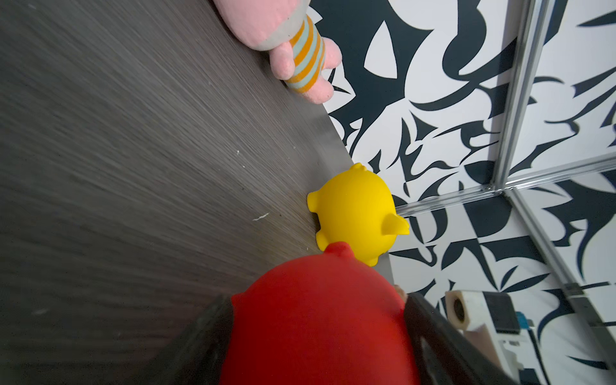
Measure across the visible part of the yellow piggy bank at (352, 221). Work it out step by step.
Physical size: about 10.8 cm
Edges: (317, 244), (392, 197)
Size in pixels = sqrt((392 - 317)^2 + (244 - 197)^2) = 89 px
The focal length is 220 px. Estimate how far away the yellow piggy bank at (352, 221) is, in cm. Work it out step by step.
Depth = focal length * physical size / size in pixels = 220 * 10.8 / 89 = 26.7 cm
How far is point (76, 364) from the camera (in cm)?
7.6
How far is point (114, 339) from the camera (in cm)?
8.6
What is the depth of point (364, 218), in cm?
24.6
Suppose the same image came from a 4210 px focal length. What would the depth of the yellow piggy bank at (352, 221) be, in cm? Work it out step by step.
Depth = focal length * physical size / size in pixels = 4210 * 10.8 / 89 = 510.9 cm
